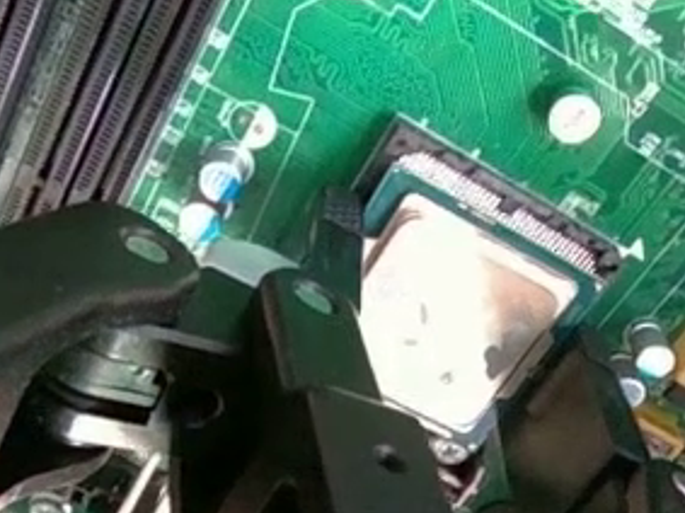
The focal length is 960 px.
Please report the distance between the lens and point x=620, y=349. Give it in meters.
0.157 m
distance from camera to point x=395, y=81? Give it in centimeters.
14.2 cm
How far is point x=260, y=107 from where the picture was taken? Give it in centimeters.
14.5 cm
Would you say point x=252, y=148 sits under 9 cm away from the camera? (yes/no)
no
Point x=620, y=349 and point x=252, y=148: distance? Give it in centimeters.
6.8 cm
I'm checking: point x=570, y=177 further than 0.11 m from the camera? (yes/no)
yes
